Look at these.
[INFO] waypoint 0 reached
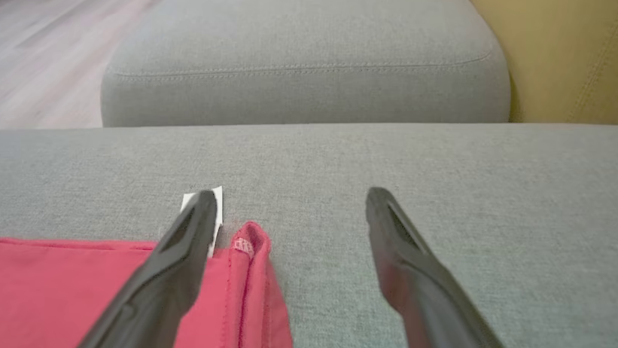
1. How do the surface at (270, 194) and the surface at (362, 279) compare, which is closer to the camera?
Measured from the camera, the closer of the surface at (270, 194) and the surface at (362, 279) is the surface at (362, 279).
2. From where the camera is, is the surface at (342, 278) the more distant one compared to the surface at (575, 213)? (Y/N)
N.
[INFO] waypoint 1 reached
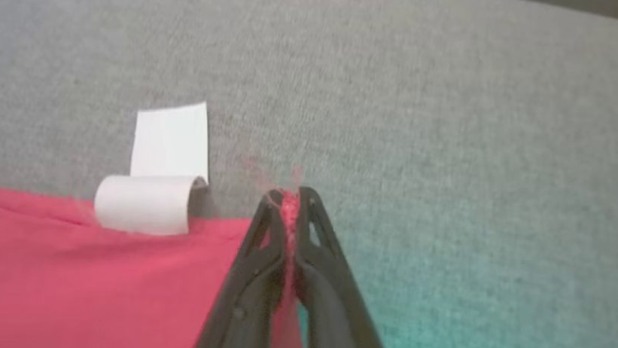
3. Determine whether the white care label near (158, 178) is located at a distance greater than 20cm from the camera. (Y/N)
N.
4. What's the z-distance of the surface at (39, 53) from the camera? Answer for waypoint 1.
Judging by eye, the surface at (39, 53) is 14.3cm from the camera.
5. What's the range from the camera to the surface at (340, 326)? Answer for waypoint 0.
The depth of the surface at (340, 326) is 16.3cm.
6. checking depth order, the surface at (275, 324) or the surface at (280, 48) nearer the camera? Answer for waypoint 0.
Looking at the surface at (275, 324) and the surface at (280, 48), the camera sits closer to the surface at (275, 324).
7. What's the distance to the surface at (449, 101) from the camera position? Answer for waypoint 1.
The estimated depth of the surface at (449, 101) from the camera is 13.9cm.
